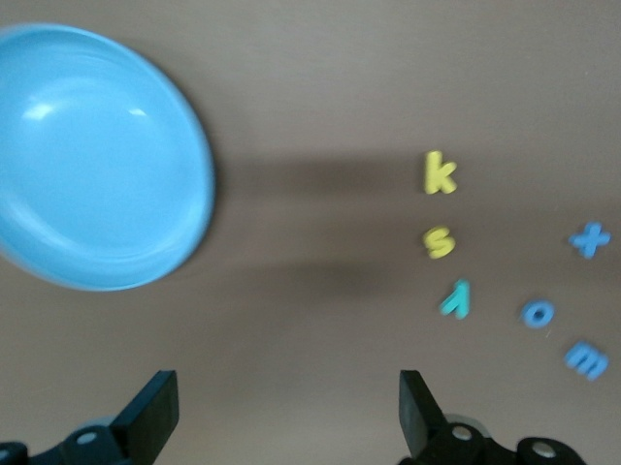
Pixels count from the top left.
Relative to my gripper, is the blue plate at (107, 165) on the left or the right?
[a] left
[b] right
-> a
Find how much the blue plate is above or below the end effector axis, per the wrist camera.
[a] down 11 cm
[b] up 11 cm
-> b
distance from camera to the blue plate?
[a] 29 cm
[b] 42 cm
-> a
